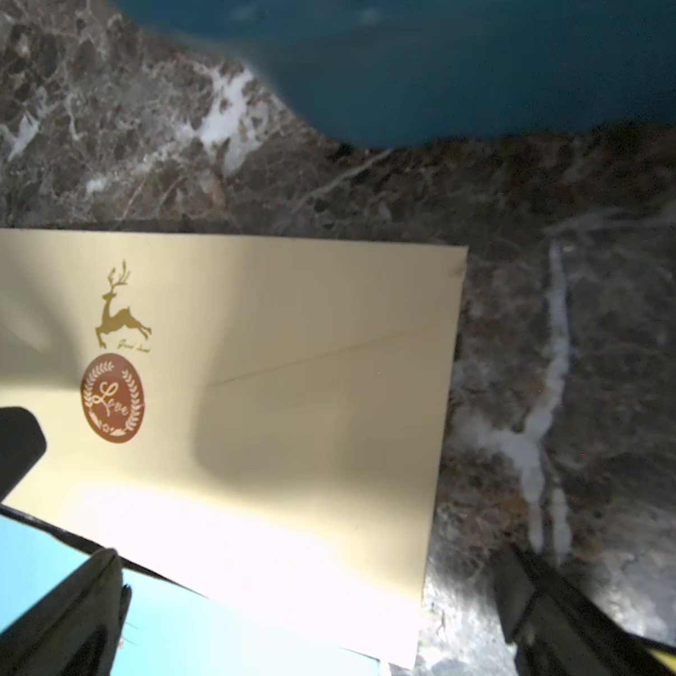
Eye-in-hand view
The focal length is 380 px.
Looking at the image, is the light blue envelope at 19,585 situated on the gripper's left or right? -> Left.
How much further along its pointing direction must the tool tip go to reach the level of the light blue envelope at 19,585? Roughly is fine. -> 4 centimetres.
